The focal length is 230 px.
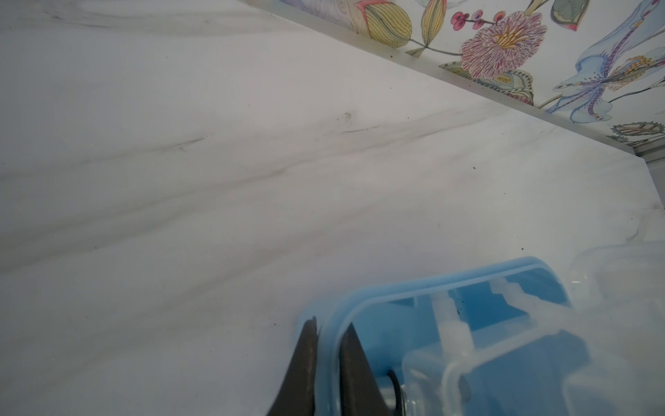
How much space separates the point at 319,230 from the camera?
6.63 inches

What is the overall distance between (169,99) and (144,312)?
0.123 meters

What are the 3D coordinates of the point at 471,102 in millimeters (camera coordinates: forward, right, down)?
(279, 170, -112)

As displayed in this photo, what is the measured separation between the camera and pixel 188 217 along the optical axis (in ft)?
0.463

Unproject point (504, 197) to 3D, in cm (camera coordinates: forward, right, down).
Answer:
(25.4, 19.1, -0.5)

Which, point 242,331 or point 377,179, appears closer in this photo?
point 242,331

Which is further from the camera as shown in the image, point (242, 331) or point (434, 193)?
point (434, 193)

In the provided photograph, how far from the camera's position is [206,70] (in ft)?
0.559

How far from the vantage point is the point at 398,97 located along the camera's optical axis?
23.6 cm

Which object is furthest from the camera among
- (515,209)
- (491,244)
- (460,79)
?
(460,79)

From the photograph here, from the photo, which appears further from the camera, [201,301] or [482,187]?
[482,187]

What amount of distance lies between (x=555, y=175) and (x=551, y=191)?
0.100 ft

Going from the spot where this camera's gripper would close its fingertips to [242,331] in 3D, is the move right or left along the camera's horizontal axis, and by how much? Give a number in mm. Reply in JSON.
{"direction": "left", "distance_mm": 50}

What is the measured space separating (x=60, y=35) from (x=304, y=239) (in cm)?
19.1

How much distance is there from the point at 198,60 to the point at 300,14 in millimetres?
122

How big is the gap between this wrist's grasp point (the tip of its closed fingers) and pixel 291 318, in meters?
0.060

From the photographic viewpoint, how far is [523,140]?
0.296 m

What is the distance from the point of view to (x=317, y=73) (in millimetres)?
207

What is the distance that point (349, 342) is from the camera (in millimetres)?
78

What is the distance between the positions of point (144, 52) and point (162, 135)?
59 mm

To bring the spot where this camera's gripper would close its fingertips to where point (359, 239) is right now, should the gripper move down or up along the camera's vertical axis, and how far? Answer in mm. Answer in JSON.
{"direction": "up", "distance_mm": 24}

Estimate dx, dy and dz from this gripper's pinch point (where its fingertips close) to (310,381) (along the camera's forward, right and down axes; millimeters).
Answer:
(-30, -4, -5)

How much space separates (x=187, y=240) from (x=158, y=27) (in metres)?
0.146

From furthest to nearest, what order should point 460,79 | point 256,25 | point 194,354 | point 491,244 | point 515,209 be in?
point 460,79, point 515,209, point 491,244, point 256,25, point 194,354

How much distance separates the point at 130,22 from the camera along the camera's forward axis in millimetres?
160

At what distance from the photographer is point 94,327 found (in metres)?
0.114

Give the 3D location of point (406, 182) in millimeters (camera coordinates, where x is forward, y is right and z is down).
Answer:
(210, 69, -16)
